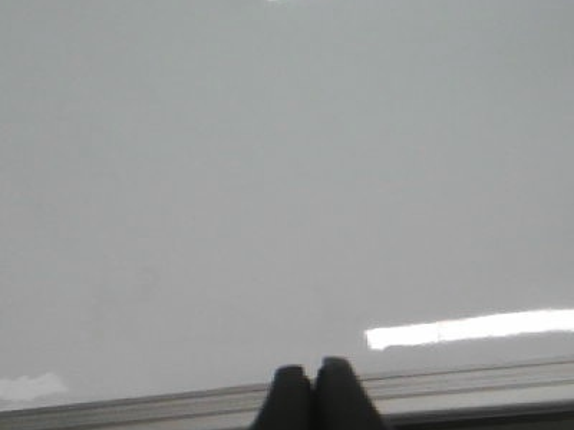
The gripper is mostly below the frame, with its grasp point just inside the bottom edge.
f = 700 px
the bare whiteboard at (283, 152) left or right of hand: left
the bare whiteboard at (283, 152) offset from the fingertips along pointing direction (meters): 0.211
